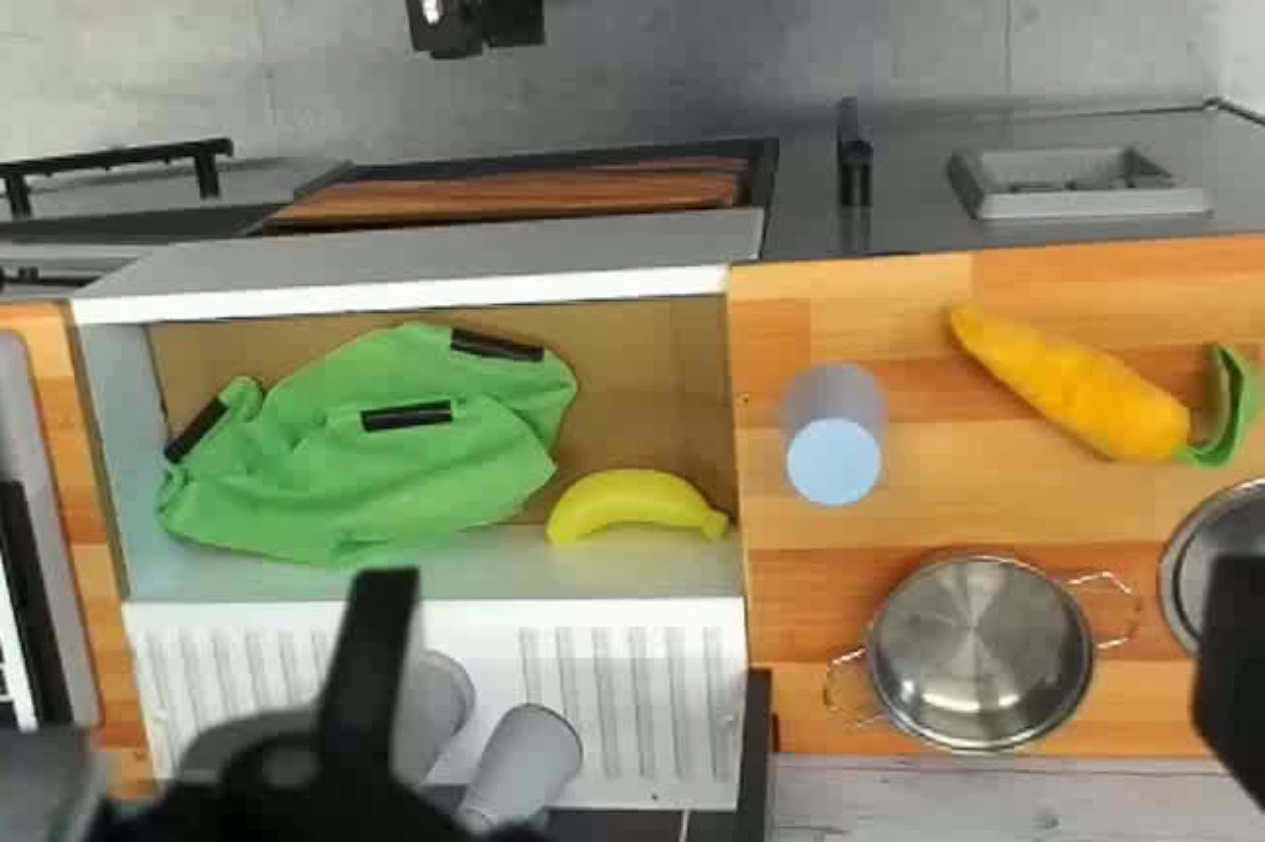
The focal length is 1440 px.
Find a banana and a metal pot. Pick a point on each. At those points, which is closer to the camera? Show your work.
Banana: at (633, 506), depth: about 78.1 cm
Metal pot: at (980, 654), depth: about 67.8 cm
Depths: 67.8 < 78.1
Closer: metal pot
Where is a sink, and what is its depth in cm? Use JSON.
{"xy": [439, 259], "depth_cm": 74.9}
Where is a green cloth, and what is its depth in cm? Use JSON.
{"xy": [371, 455], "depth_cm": 78.3}
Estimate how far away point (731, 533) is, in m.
0.771
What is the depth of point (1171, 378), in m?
0.624
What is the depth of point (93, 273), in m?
0.879
